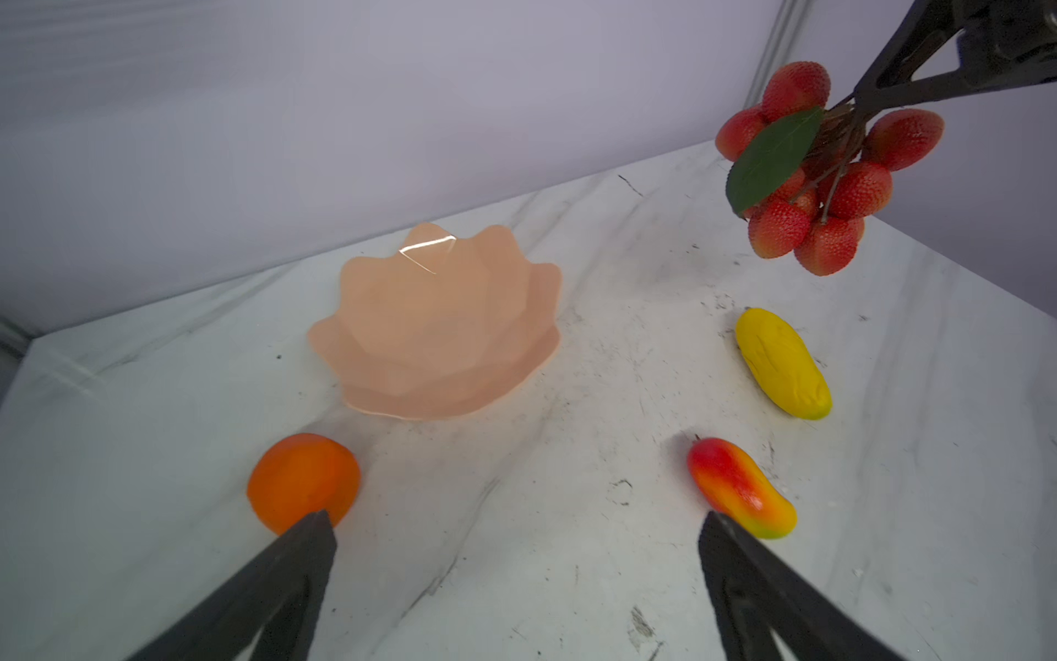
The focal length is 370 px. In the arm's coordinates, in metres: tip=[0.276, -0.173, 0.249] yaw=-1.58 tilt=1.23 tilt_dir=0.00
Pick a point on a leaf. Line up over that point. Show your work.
Leaf: pixel (772, 157)
Going straight down, the gripper lands at: (526, 645)
Gap right in the picture: about 0.172 m
Gap up in the picture: about 0.219 m
Picture right, in the arm's axes = (cos(yaw), sin(yaw)) = (cos(-1.58), sin(-1.58)) = (-0.009, -1.000)
Picture up, in the arm's axes = (-sin(yaw), cos(yaw)) = (1.000, -0.009)
Move = gap right * picture right + gap up * picture up = 0.172 * (-0.009, -1.000) + 0.219 * (1.000, -0.009) = (0.217, -0.174) m
Goal = tip + move = (0.276, -0.173) + (0.217, -0.174) = (0.493, -0.347) m
Length of the move = sqrt(0.217^2 + (-0.174)^2) = 0.278 m
Lined up before moving (within 0.02 m)? 0.278 >= 0.02, so no
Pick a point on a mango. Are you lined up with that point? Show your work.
Mango: pixel (772, 347)
Going straight down, the gripper lands at: (526, 645)
Gap right in the picture: about 0.243 m
Gap up in the picture: about 0.203 m
Picture right, in the arm's axes = (cos(yaw), sin(yaw)) = (cos(-1.58), sin(-1.58)) = (-0.009, -1.000)
Picture up, in the arm's axes = (-sin(yaw), cos(yaw)) = (1.000, -0.009)
Move = gap right * picture right + gap up * picture up = 0.243 * (-0.009, -1.000) + 0.203 * (1.000, -0.009) = (0.201, -0.245) m
Goal = tip + move = (0.276, -0.173) + (0.201, -0.245) = (0.477, -0.418) m
Length of the move = sqrt(0.201^2 + (-0.245)^2) = 0.317 m
Lined up (within 0.02 m)? 0.317 >= 0.02, so no
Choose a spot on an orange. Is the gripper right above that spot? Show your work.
Orange: pixel (306, 473)
Going straight down, the gripper lands at: (526, 645)
Gap right in the picture: about -0.161 m
Gap up in the picture: about 0.089 m
Picture right, in the arm's axes = (cos(yaw), sin(yaw)) = (cos(-1.58), sin(-1.58)) = (-0.009, -1.000)
Picture up, in the arm's axes = (-sin(yaw), cos(yaw)) = (1.000, -0.009)
Move = gap right * picture right + gap up * picture up = -0.161 * (-0.009, -1.000) + 0.089 * (1.000, -0.009) = (0.090, 0.160) m
Goal = tip + move = (0.276, -0.173) + (0.090, 0.160) = (0.366, -0.013) m
Length of the move = sqrt(0.090^2 + 0.160^2) = 0.184 m
Lined up (within 0.02 m)? 0.184 >= 0.02, so no
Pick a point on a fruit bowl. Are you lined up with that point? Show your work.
Fruit bowl: pixel (438, 334)
Going straight down, the gripper lands at: (526, 645)
Gap right in the picture: about -0.095 m
Gap up in the picture: about 0.259 m
Picture right, in the arm's axes = (cos(yaw), sin(yaw)) = (cos(-1.58), sin(-1.58)) = (-0.009, -1.000)
Picture up, in the arm's axes = (-sin(yaw), cos(yaw)) = (1.000, -0.009)
Move = gap right * picture right + gap up * picture up = -0.095 * (-0.009, -1.000) + 0.259 * (1.000, -0.009) = (0.260, 0.093) m
Goal = tip + move = (0.276, -0.173) + (0.260, 0.093) = (0.536, -0.080) m
Length of the move = sqrt(0.260^2 + 0.093^2) = 0.276 m
Lined up (within 0.02 m)? 0.276 >= 0.02, so no
